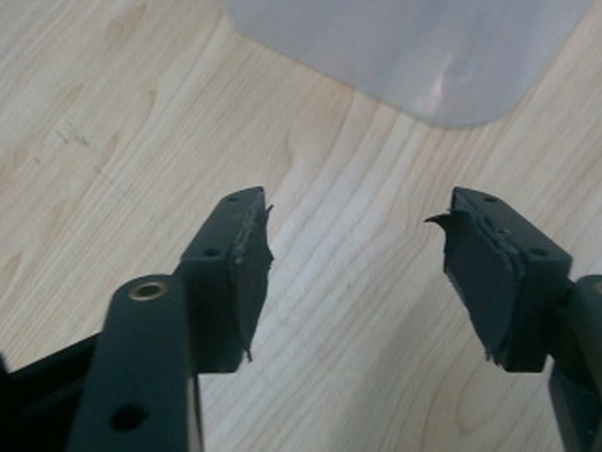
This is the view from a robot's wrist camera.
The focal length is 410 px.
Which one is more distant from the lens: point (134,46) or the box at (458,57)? That would be point (134,46).
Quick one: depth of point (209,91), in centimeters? I'd say 22.5 cm.
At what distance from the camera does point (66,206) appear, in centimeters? 23.3 cm.
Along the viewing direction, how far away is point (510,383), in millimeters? Roughly 130 mm from the viewpoint.
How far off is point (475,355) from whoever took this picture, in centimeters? About 13.6 cm.
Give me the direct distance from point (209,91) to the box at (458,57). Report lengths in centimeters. ~12.8 cm
